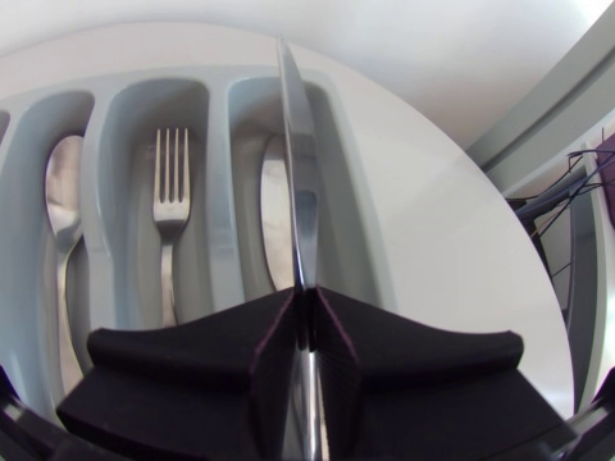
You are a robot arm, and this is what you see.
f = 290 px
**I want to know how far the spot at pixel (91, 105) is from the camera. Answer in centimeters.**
Around 11.6 cm.

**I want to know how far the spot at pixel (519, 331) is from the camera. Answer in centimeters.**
Around 19.8 cm.

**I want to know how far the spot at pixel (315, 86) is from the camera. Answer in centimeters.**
Around 15.1 cm.

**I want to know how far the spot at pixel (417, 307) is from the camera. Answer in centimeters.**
Around 18.1 cm.

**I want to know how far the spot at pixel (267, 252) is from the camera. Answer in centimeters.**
Around 16.4 cm.

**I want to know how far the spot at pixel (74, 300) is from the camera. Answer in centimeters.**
Around 11.9 cm.

